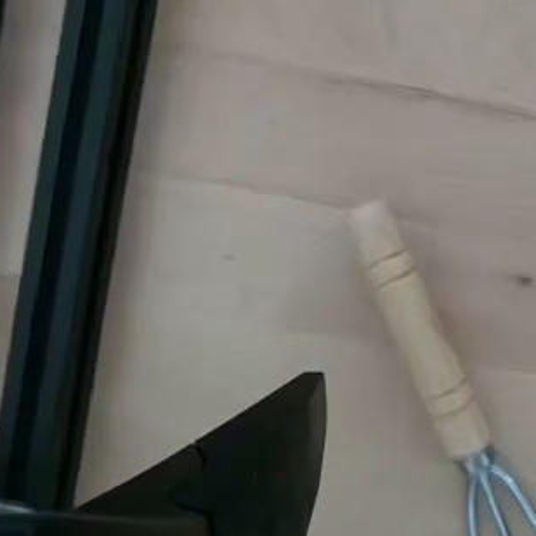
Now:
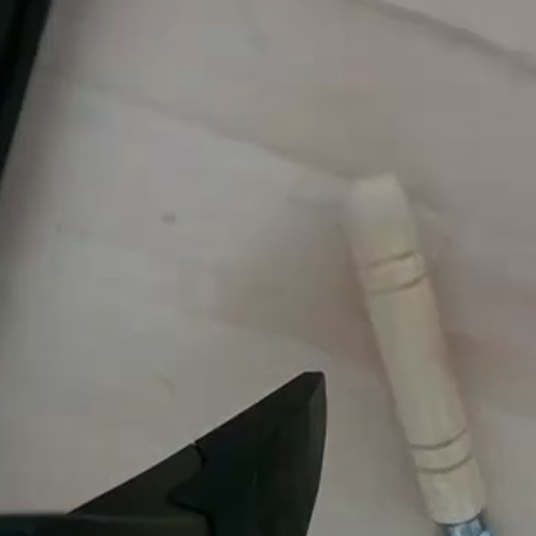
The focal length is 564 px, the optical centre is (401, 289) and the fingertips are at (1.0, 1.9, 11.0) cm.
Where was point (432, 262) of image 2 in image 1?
[423, 258]
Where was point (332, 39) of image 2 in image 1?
[326, 109]
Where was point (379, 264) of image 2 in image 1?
[376, 265]
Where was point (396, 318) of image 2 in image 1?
[396, 303]
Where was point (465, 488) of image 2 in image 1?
[470, 427]
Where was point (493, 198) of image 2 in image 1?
[462, 204]
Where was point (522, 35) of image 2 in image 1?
[464, 81]
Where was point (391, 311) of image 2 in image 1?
[392, 299]
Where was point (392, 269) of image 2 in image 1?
[386, 267]
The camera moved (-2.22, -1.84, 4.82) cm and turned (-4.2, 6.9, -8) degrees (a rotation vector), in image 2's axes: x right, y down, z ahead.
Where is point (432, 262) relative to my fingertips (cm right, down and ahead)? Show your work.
In image 1: (423, 258)
Lens distortion: small
Corrected for the turn = (423, 258) rotated by (4.2, -6.9, 8) degrees = (362, 215)
Shift in x = 362 - 432 = -70 px
Pixels from centre = 362 - 401 = -39 px
Depth = (focal length * move right - pixels from centre * move ahead) / shift = (564 * (-2.22) - (-39) * 4.82) / (-70) = (-1252.08 - (-187.98)) / (-70) = -1064.1 / (-70) = 15.2 cm
Right of the camera = (x - centre x) * depth / focal length = (432 - 401) * 15.2 / 564 = 0.8 cm
Down from the camera = (y - centre y) * depth / focal length = (262 - 289) * 15.2 / 564 = -0.7 cm
From the fingertips = (right, down, depth) - fingertips = (0.8, -0.7, 15.2) - (1.0, 1.9, 11.0) = (-0.2, -2.6, 4.2) cm
If I closed now, would that point be between the fingertips? no
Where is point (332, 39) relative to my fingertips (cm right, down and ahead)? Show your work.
In image 1: (326, 109)
Lens distortion: small
Corrected for the turn = (326, 109) rotated by (4.2, -6.9, 8) degrees = (283, 44)
Shift in x = 283 - 332 = -49 px
Pixels from centre = 283 - 401 = -118 px
Depth = (focal length * move right - pixels from centre * move ahead) / shift = (564 * (-2.22) - (-118) * 4.82) / (-49) = (-1252.08 - (-568.76)) / (-49) = -683.32 / (-49) = 13.9 cm
Right of the camera = (x - centre x) * depth / focal length = (332 - 401) * 13.9 / 564 = -1.7 cm
Down from the camera = (y - centre y) * depth / focal length = (39 - 289) * 13.9 / 564 = -6.2 cm
From the fingertips = (right, down, depth) - fingertips = (-1.7, -6.2, 13.9) - (1.0, 1.9, 11.0) = (-2.7, -8.1, 2.9) cm
If I closed now, would that point be between the fingertips? no
